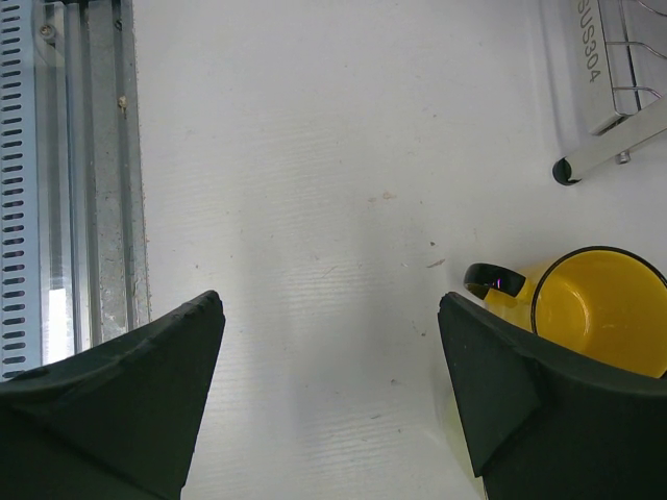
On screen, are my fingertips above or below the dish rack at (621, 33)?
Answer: below
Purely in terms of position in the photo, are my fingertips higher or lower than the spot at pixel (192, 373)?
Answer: higher
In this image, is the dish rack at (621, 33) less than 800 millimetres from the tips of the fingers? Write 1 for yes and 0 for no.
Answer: 1
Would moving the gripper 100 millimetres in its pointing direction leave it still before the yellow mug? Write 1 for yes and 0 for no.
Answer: 0
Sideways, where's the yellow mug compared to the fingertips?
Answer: right 196 millimetres
